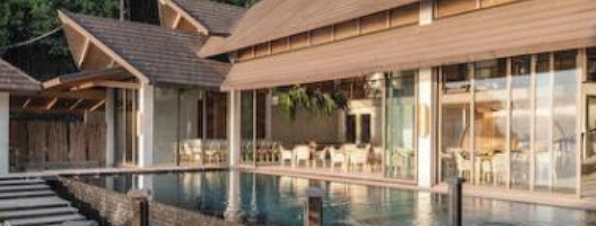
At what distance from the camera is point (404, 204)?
9.63m

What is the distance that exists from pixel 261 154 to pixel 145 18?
61.9ft

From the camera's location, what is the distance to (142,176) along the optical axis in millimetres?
14619

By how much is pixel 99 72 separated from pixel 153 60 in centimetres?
161

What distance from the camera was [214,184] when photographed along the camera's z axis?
13.3 m

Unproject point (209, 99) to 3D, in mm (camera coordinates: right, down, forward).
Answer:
(-3058, -451, 19159)

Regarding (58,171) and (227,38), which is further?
(227,38)

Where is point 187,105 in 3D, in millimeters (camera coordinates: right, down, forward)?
(-3741, -229, 18743)

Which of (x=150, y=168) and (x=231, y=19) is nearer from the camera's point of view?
(x=150, y=168)

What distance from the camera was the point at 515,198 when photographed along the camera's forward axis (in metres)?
9.96

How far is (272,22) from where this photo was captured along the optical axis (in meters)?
17.4

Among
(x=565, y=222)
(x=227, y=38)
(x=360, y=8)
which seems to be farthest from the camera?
(x=227, y=38)

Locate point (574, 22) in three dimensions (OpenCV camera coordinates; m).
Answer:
(4.61, -1.50, 9.45)

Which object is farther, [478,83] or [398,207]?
[478,83]

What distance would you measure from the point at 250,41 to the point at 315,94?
283 centimetres

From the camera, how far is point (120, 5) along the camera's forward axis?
3024 cm

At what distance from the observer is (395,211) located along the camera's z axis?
895cm

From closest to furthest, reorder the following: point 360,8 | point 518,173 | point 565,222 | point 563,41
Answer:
point 565,222 < point 563,41 < point 518,173 < point 360,8

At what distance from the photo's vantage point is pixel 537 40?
9683 millimetres

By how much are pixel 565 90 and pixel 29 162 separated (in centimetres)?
1650

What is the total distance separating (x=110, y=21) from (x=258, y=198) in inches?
411

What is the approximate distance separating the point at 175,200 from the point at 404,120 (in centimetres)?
576

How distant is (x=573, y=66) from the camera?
33.2 ft
